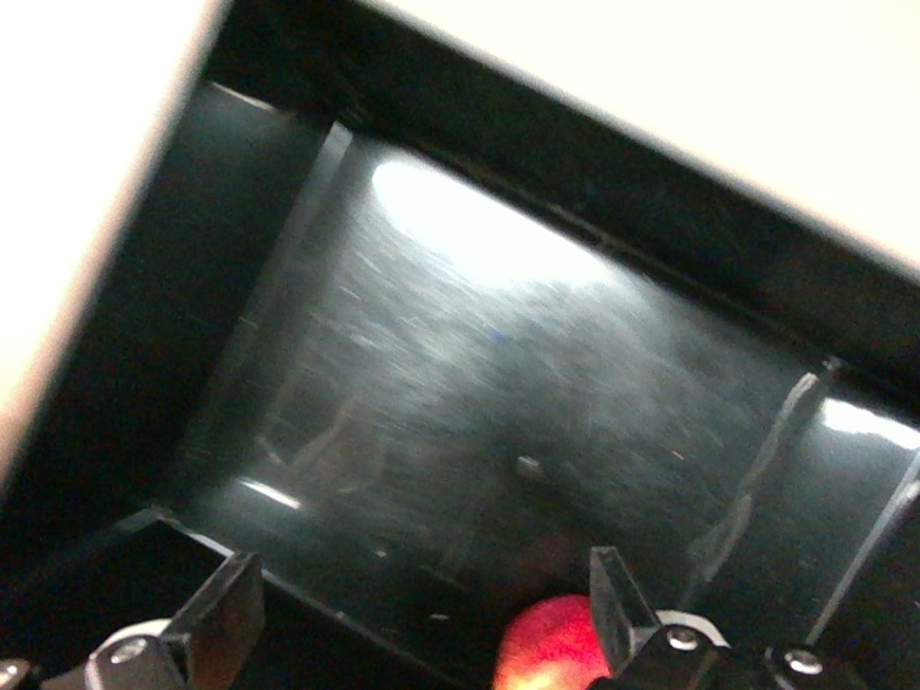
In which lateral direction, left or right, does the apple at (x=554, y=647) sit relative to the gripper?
right
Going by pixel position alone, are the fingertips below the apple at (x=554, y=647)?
no
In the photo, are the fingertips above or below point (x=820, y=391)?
below
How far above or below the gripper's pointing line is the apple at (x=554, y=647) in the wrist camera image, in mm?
59 mm down
